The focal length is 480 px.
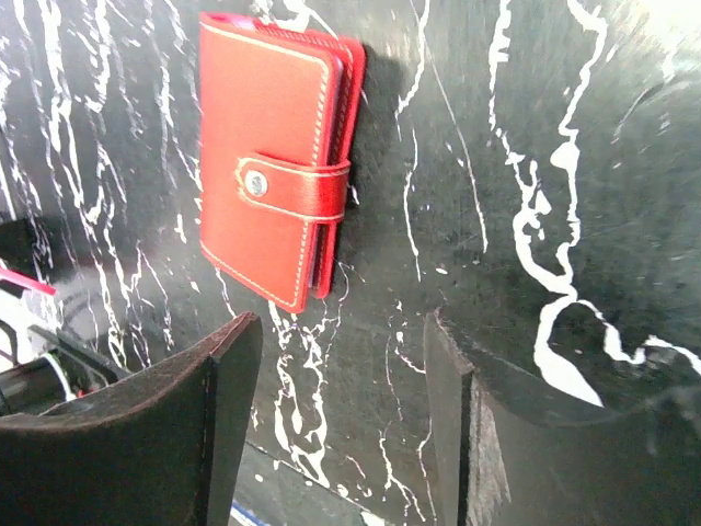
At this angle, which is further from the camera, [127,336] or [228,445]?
[127,336]

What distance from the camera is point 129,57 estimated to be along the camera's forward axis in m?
0.263

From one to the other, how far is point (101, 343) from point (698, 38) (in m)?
0.440

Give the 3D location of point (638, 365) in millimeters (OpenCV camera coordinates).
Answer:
(84, 30, 135)

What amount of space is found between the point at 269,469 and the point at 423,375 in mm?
152

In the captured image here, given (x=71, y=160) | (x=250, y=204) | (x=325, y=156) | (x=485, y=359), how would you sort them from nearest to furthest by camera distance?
(x=485, y=359) < (x=325, y=156) < (x=250, y=204) < (x=71, y=160)

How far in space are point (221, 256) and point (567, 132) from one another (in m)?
0.155

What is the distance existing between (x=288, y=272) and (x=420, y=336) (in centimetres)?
5.9

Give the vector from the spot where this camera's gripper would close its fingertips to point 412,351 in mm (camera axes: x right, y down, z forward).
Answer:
(28, 16, 41)

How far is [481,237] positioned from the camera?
157mm

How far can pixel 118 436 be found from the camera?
6.2cm

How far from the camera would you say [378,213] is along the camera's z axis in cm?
18.2

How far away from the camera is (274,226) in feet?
0.631

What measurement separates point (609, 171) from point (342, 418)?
0.161 m

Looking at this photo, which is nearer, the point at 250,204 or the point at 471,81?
the point at 471,81

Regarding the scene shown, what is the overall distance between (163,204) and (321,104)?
158mm

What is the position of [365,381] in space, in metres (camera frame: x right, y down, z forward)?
(0.007, 0.053, 0.212)

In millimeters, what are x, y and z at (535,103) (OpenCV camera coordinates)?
(53, -46, 135)

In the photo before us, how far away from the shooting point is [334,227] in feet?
0.624

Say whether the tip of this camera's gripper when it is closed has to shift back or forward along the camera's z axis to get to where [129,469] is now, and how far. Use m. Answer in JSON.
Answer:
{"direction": "back", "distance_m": 0.084}

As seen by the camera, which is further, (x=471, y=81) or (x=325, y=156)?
(x=325, y=156)

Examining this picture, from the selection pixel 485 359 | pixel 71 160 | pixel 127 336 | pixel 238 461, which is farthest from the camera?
pixel 127 336

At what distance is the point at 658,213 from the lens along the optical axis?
12.2 centimetres

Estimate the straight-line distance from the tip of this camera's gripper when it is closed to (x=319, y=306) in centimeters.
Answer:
7.0

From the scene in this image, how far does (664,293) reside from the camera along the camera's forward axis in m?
0.126

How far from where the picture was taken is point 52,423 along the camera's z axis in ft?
0.208

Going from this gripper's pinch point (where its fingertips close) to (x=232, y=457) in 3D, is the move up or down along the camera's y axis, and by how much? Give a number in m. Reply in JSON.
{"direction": "down", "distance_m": 0.028}
